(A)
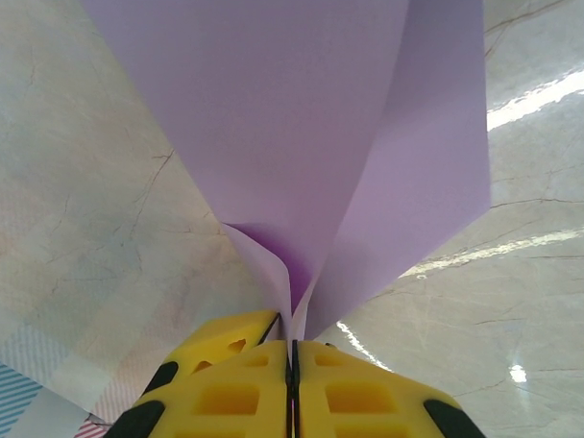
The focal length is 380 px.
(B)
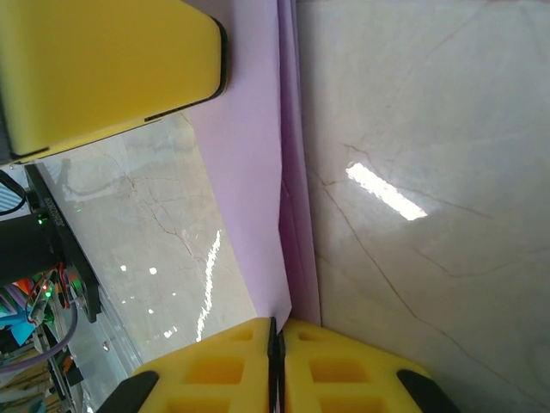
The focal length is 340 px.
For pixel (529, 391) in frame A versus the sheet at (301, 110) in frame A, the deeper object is pixel (529, 391) in frame A.
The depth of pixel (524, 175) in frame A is 0.10 m.
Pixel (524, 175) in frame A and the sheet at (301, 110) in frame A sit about 0.06 m from each other.
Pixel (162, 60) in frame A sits 0.11 m from the camera.
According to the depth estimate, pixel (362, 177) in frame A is 0.12 m from the camera.
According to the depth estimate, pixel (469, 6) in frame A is 0.08 m from the camera.
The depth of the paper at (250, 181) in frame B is 0.09 m.
